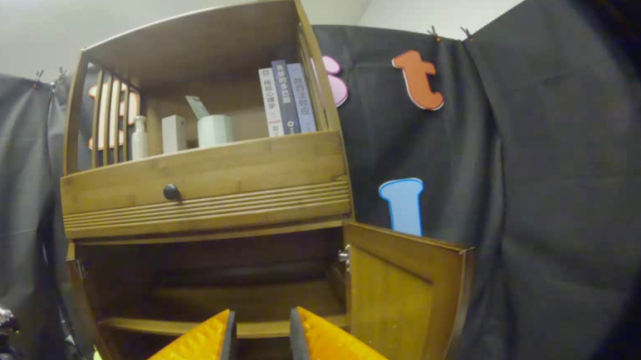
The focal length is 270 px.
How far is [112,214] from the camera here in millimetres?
89

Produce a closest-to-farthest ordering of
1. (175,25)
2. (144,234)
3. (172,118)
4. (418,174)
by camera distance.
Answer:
1. (144,234)
2. (175,25)
3. (172,118)
4. (418,174)

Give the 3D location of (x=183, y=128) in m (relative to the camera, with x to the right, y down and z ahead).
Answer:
(-0.088, -0.040, 0.158)

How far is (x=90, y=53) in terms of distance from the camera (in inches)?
4.13

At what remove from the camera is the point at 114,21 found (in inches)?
12.42

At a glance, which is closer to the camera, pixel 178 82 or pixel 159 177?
pixel 159 177

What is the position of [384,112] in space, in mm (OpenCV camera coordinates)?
(51, -58, 196)

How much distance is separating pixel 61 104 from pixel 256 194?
24.9 cm

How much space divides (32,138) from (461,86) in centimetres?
40.3

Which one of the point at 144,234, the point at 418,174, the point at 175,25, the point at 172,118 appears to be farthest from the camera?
the point at 418,174

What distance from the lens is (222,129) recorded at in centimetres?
12.9

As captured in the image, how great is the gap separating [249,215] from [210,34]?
0.128 metres

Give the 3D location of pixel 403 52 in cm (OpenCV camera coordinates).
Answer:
(8.2, -13.1, 21.4)

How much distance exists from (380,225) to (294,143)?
0.119m

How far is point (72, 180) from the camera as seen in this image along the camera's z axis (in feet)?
0.289

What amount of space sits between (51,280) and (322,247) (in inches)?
9.60

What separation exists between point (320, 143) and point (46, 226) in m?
0.241

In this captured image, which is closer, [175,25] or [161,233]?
[161,233]

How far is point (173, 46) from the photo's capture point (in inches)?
5.20

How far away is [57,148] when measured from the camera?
0.504ft

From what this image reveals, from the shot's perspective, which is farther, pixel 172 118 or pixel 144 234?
pixel 172 118

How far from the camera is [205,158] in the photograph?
93 millimetres

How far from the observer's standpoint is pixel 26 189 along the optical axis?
12.0 cm
